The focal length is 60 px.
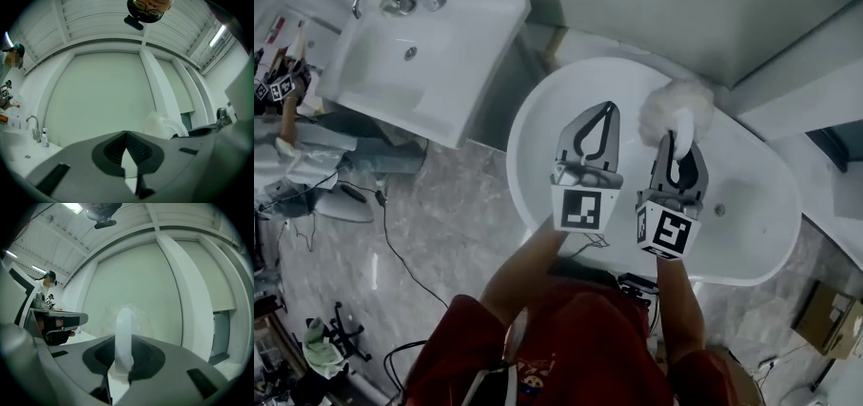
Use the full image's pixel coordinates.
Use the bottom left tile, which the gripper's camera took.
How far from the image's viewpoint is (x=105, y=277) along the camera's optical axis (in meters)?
1.07

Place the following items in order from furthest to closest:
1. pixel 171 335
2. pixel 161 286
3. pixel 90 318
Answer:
pixel 90 318, pixel 161 286, pixel 171 335

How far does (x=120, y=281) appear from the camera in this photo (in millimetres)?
861

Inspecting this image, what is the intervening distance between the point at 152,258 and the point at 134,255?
0.39 m

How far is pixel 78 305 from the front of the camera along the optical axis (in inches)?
40.07

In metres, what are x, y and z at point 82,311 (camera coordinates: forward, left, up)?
(1.058, 0.924, -0.151)

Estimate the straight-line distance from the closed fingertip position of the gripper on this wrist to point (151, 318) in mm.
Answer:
516

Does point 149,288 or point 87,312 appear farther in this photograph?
point 87,312

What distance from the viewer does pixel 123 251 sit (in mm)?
1152

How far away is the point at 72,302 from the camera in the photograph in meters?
1.15

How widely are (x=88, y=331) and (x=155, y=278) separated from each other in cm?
122.4

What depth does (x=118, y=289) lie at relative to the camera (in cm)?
83.4

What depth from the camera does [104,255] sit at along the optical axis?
4.222 ft

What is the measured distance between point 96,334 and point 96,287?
2.828 feet

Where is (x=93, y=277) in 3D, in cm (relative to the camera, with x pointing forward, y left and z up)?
(131.2, 84.7, 67.4)

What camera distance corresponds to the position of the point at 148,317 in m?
0.57

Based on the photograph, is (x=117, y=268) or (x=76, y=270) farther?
(x=76, y=270)

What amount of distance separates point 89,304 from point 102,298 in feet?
1.13

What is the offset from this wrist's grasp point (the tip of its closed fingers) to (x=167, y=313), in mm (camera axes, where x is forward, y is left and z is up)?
(403, -392, -37)

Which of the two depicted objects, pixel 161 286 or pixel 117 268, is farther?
pixel 117 268

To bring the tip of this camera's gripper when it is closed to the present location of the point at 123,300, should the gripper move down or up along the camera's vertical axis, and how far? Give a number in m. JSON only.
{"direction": "up", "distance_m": 0.100}

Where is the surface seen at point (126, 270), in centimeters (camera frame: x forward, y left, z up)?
(89.2, 0.7, 55.0)

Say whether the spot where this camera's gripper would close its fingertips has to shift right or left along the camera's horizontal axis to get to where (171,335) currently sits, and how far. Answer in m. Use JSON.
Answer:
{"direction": "right", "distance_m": 0.412}

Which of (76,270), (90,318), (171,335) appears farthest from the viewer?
(76,270)

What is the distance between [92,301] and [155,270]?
1129mm

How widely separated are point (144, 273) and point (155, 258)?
13.60 inches

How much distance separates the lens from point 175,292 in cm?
52.8
